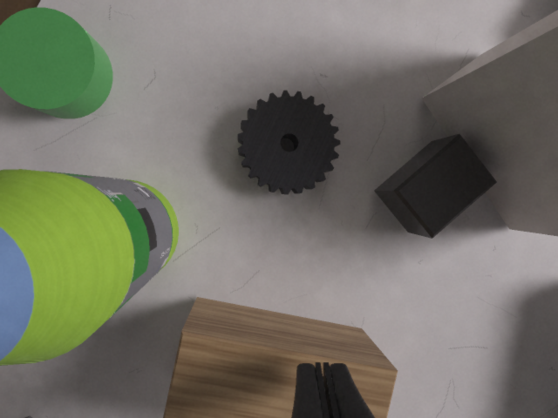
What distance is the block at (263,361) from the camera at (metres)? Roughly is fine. 0.13 metres.
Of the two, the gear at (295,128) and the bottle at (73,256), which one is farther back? The gear.
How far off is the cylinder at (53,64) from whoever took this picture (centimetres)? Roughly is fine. 15 centimetres.
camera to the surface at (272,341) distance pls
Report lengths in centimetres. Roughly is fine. 14 centimetres.
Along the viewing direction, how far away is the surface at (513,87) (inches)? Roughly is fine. 5 inches.
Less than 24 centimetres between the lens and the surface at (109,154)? Yes.
